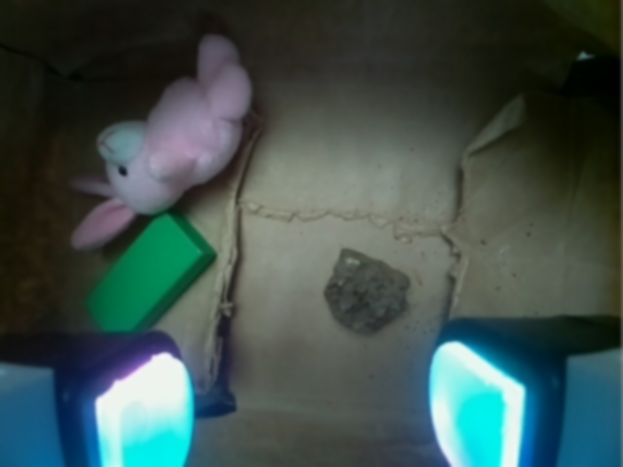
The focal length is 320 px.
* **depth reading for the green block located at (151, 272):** 14.6 cm
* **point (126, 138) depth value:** 12.1 cm
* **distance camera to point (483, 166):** 13.5 cm
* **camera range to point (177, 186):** 13.3 cm
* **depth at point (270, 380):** 15.6 cm
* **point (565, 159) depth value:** 13.5 cm
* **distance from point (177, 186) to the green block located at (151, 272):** 4.3 cm
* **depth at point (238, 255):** 15.8 cm
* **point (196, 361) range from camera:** 15.3 cm
